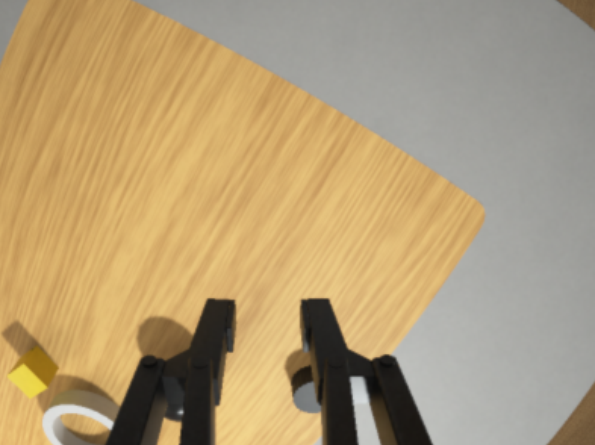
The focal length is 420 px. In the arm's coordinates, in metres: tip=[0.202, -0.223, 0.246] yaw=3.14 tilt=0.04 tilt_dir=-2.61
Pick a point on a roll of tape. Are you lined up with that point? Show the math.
Roll of tape: at (82, 406)
Where the gripper would land: (259, 189)
Error right in the picture ≈ -0.179 m
Error up in the picture ≈ -0.211 m
Picture right, in the arm's axes = (cos(yaw), sin(yaw)) = (cos(3.14), sin(3.14)) = (-1.000, 0.002)
Picture up, in the arm's axes = (-sin(yaw), cos(yaw)) = (-0.002, -1.000)
Move = error right · picture right + error up · picture up = -0.179 · (-1.000, 0.002) + (-0.211) · (-0.002, -1.000) = (0.179, 0.211) m
Target = tip + move = (0.202, -0.223) + (0.179, 0.211) = (0.381, -0.012) m
Distance to move = √(0.179² + 0.211²) = 0.277 m
Lined up (within 0.02 m)? 0.277 ≥ 0.02, so no
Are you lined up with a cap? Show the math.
Cap: at (305, 391)
Where the gripper would land: (259, 189)
Error right in the picture ≈ 0.038 m
Error up in the picture ≈ -0.182 m
Picture right, in the arm's axes = (cos(yaw), sin(yaw)) = (cos(3.14), sin(3.14)) = (-1.000, 0.002)
Picture up, in the arm's axes = (-sin(yaw), cos(yaw)) = (-0.002, -1.000)
Move = error right · picture right + error up · picture up = 0.038 · (-1.000, 0.002) + (-0.182) · (-0.002, -1.000) = (-0.038, 0.182) m
Target = tip + move = (0.202, -0.223) + (-0.038, 0.182) = (0.164, -0.041) m
Distance to move = √((-0.038)² + 0.182²) = 0.186 m
Lined up (within 0.02 m)? 0.186 ≥ 0.02, so no
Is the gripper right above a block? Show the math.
Block: at (34, 371)
Where the gripper would land: (259, 189)
Error right in the picture ≈ -0.217 m
Error up in the picture ≈ -0.166 m
Picture right, in the arm's axes = (cos(yaw), sin(yaw)) = (cos(3.14), sin(3.14)) = (-1.000, 0.002)
Picture up, in the arm's axes = (-sin(yaw), cos(yaw)) = (-0.002, -1.000)
Move = error right · picture right + error up · picture up = -0.217 · (-1.000, 0.002) + (-0.166) · (-0.002, -1.000) = (0.217, 0.166) m
Target = tip + move = (0.202, -0.223) + (0.217, 0.166) = (0.419, -0.057) m
Distance to move = √(0.217² + 0.166²) = 0.273 m
Lined up (within 0.02 m)? 0.273 ≥ 0.02, so no
